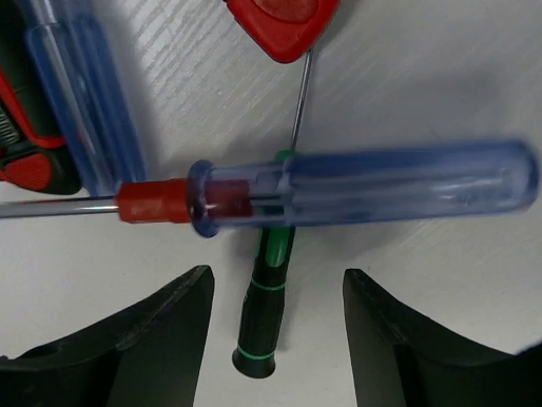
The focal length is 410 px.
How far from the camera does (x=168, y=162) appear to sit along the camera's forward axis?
0.146 meters

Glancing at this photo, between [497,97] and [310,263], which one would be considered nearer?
[497,97]

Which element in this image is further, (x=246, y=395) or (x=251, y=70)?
(x=246, y=395)

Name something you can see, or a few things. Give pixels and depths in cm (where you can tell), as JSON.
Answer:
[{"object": "clear blue-handled screwdriver", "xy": [360, 186]}, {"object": "black-and-green screwdriver", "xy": [265, 308], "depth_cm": 15.6}]

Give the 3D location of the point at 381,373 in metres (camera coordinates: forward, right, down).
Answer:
(0.086, 0.024, 0.037)

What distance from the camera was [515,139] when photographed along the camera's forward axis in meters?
0.123

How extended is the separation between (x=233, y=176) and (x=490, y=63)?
0.080m

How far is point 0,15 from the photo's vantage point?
12.0 cm

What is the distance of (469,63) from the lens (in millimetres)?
116

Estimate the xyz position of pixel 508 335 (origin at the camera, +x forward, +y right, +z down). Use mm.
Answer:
(161, 98, 54)

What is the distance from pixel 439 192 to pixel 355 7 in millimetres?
56

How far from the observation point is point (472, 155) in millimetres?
114

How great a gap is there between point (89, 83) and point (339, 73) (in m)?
0.073

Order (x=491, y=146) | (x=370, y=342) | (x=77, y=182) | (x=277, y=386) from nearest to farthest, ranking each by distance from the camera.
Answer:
(x=370, y=342) < (x=491, y=146) < (x=77, y=182) < (x=277, y=386)

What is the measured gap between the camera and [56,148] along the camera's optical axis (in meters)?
0.135

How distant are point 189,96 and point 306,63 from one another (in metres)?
0.038

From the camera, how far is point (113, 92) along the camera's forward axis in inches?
5.14

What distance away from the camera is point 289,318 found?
0.173m
